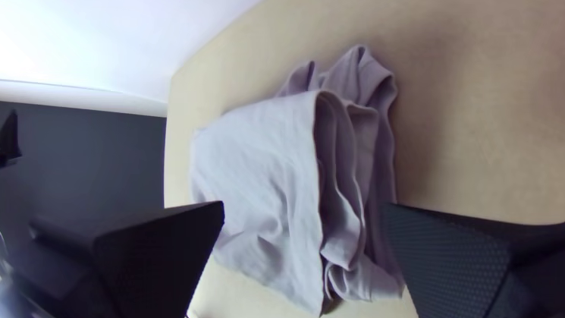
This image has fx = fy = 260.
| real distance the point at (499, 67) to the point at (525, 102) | 2.8 cm |
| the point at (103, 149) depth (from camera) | 134.1 cm |
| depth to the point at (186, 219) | 8.1 cm |
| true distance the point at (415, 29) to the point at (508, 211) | 14.4 cm |
